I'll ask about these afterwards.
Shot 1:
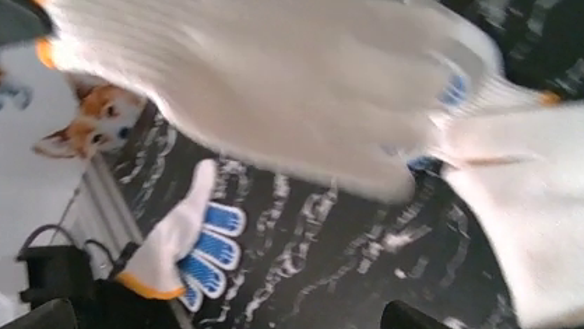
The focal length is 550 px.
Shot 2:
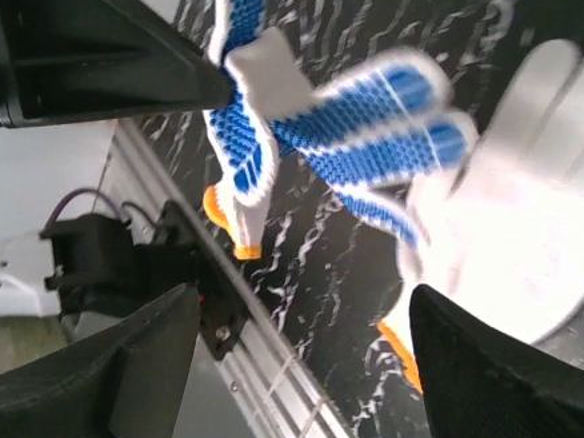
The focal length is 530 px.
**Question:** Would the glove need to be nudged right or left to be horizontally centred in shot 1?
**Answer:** left

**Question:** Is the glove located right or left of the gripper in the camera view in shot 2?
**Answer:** right

